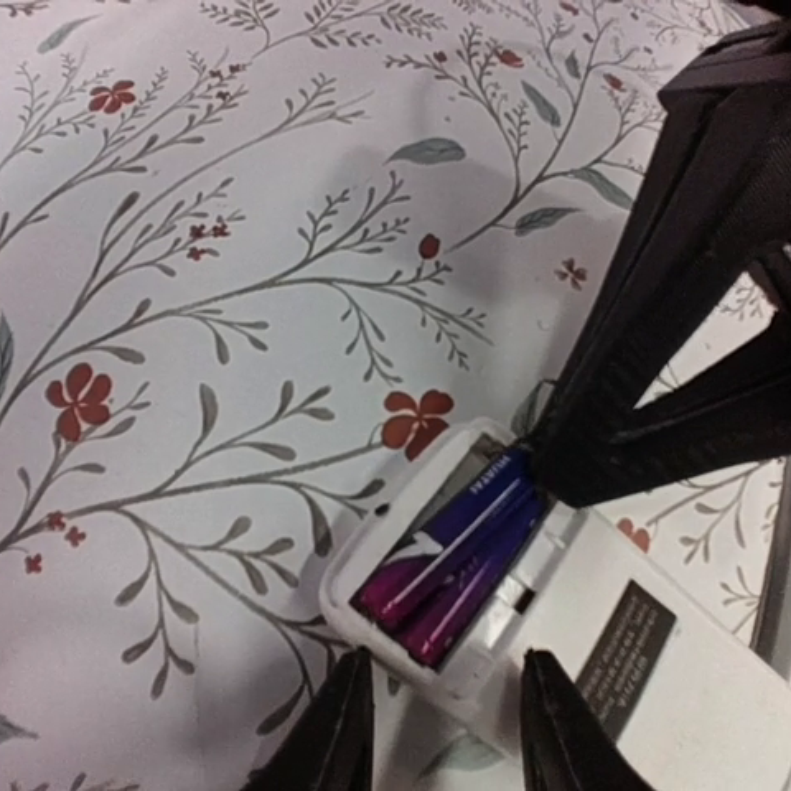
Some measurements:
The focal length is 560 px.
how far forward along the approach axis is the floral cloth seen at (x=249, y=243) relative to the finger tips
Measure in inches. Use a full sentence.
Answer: The approach-axis offset between the TCP and the floral cloth seen at (x=249, y=243) is 2.5 inches.
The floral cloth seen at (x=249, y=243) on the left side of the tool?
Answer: yep
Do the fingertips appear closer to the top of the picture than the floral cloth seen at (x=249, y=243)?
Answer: Nope.
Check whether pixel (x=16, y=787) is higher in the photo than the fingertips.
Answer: Nope.
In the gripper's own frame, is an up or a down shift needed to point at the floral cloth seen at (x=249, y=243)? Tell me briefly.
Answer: Move up.
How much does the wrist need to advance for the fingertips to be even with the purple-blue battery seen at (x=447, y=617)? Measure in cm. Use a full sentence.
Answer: Ignoring sideways offset, the purple-blue battery seen at (x=447, y=617) is ahead of the fingertips along the approach axis by 0.8 centimetres.
